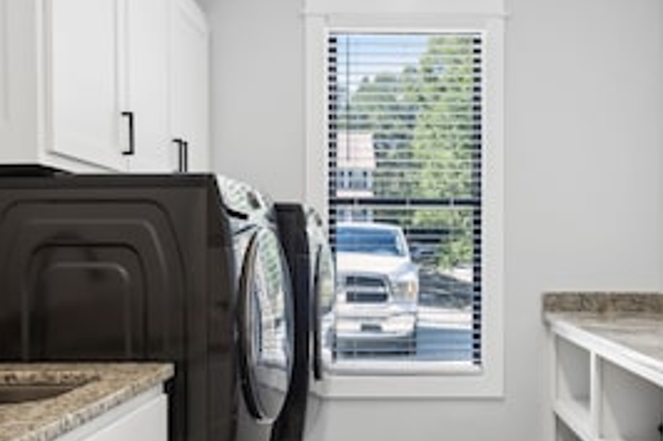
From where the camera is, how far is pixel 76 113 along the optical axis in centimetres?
215

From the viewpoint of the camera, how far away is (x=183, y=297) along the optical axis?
186 cm

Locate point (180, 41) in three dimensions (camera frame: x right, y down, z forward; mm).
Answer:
(-580, -707, 3081)

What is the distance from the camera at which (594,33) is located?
3.39 metres

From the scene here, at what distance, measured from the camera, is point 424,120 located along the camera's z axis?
345 centimetres

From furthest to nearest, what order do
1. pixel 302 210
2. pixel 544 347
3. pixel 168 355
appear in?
pixel 544 347 → pixel 302 210 → pixel 168 355

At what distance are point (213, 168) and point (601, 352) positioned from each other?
193 centimetres

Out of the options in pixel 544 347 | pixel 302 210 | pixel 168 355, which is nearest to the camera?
pixel 168 355

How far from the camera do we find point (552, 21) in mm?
3397

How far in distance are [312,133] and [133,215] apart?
5.44 ft

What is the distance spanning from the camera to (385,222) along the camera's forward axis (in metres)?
3.46

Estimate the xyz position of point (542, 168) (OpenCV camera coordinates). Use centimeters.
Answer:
(99, -24, 339)

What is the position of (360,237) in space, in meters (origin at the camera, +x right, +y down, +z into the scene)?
(0.15, 0.08, 3.46)

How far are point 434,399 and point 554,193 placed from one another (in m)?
1.10

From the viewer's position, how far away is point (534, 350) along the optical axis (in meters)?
3.36

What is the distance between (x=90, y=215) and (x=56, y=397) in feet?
1.63

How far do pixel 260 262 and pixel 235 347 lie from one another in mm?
267

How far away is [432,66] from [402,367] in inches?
55.1

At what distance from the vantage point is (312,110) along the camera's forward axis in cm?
345

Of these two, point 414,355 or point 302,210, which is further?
point 414,355

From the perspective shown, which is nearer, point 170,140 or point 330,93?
point 170,140

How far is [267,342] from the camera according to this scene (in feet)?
6.95
